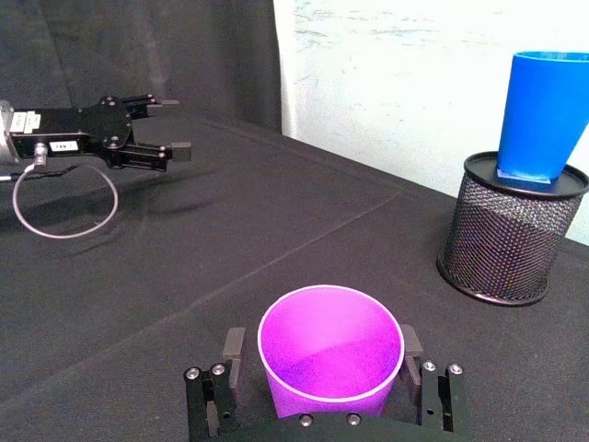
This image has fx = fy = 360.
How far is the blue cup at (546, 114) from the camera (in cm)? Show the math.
True span ~ 9.2 cm
Opposite edges: (536, 179), (556, 53)
Span in pixels = sqrt((556 - 536)**2 + (179 - 53)**2) = 128 px
Depth = focal length * true span / span in pixels = 360 * 9.2 / 128 = 25.9 cm
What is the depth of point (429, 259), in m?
0.340
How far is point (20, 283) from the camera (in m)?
0.314
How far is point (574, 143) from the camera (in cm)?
25.1
